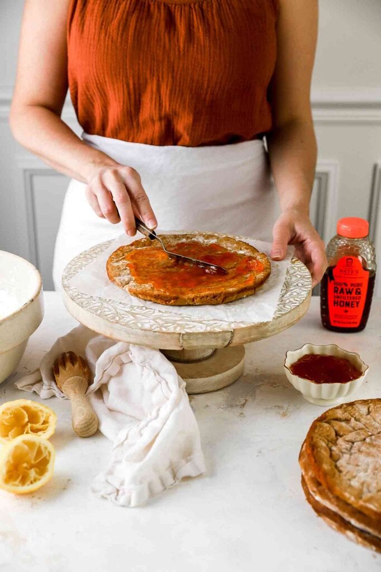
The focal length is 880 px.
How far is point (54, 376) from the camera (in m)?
1.138
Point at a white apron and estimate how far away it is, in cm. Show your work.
Location: (179, 193)
Endpoints: (62, 214), (271, 177)
Span in the image = √((271 − 62)² + (214 − 177)²) = 212 px
Real span ≈ 36.6 cm
Depth = focal length × real span ÷ span in the image = 880 × 36.6 ÷ 212 = 151.9 cm
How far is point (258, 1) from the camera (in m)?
1.422
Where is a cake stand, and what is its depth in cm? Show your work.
Location: (186, 333)
Endpoints: (67, 309), (294, 323)
Span in the image = √((294 − 67)² + (323 − 309)²) = 227 px
Real span ≈ 28.1 cm
Depth = focal length × real span ÷ span in the image = 880 × 28.1 ÷ 227 = 108.9 cm
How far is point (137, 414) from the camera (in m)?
1.073
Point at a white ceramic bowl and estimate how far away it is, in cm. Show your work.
Location: (324, 389)
Endpoints: (284, 368), (362, 382)
Span in the image = √((362 − 284)² + (382 − 368)²) = 79 px
Real span ≈ 9.9 cm
Depth = focal length × real span ÷ span in the image = 880 × 9.9 ÷ 79 = 110.3 cm
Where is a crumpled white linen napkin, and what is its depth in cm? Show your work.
Location: (130, 414)
Endpoints: (75, 328), (176, 482)
Span in the image = √((176 − 75)² + (482 − 328)²) = 184 px
Real span ≈ 22.1 cm
Depth = focal length × real span ÷ span in the image = 880 × 22.1 ÷ 184 = 105.7 cm
